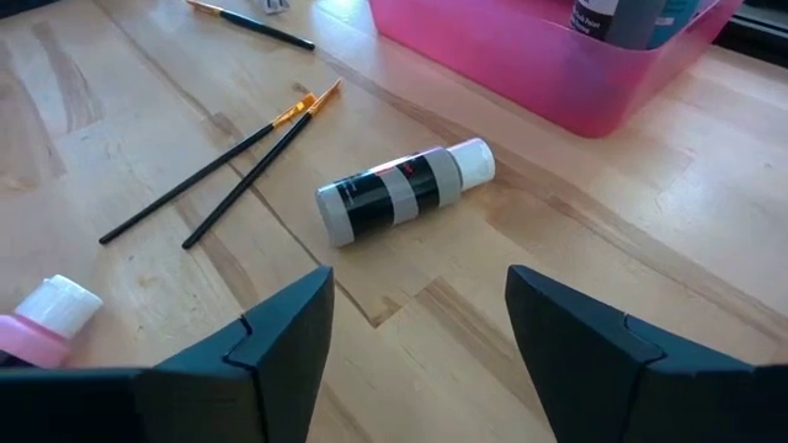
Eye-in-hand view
Query: What is the fingertip distance to the black-and-grey label at column 400, row 191 in centimetres? Just the number.
Result: 10.9
